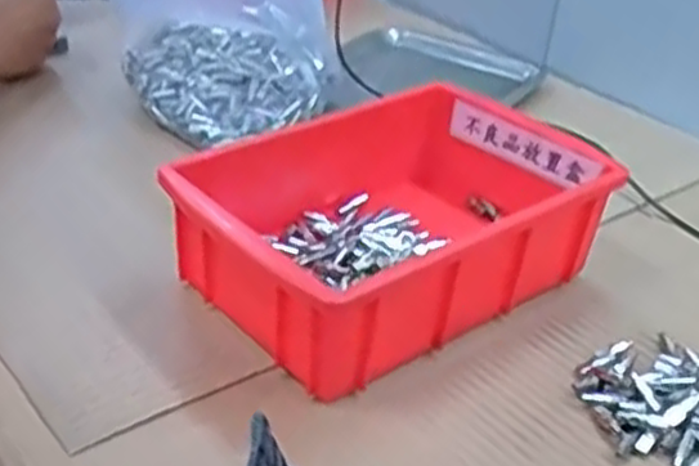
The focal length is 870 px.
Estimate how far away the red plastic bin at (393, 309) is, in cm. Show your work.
Opposite edges: (198, 292), (624, 166)
Real size ≈ 22.6 cm
Size in pixels = √((624 − 198)² + (292 − 166)²) = 444 px
Distance from the camera = focal length × real size ÷ size in pixels = 870 × 22.6 ÷ 444 = 44.3 cm
